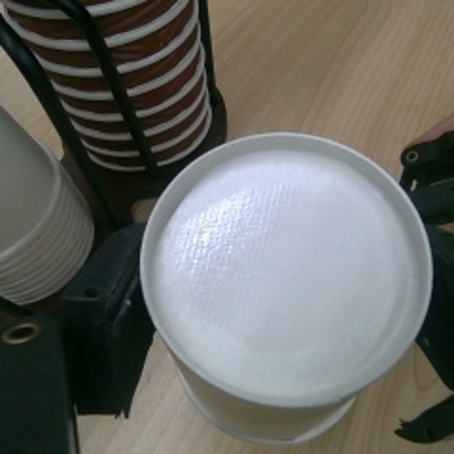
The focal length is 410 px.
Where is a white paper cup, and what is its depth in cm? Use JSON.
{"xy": [303, 349], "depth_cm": 7.1}
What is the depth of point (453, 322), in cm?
7.7
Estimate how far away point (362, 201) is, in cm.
8.3
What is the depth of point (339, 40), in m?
0.31
